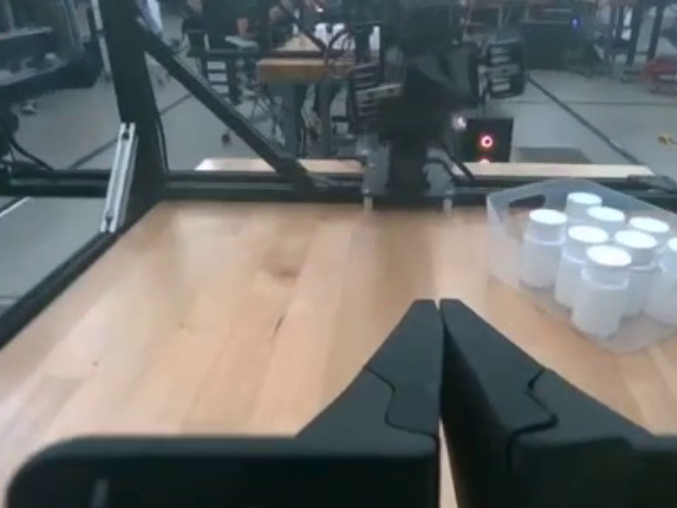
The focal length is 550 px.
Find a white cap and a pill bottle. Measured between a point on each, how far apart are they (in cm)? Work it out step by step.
White cap: at (547, 220), depth ≈ 52.2 cm
Pill bottle: at (585, 235), depth ≈ 49.8 cm
Gap in the image plane ≈ 3.2 cm
Depth gap = 52.2 - 49.8 = 2.4 cm
Total distance = √(gap in the image plane² + depth gap²) = √(3.2² + 2.4²) = 4.0 cm
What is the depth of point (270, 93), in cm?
196.3
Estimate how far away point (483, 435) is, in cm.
7.1
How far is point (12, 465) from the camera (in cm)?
35.2
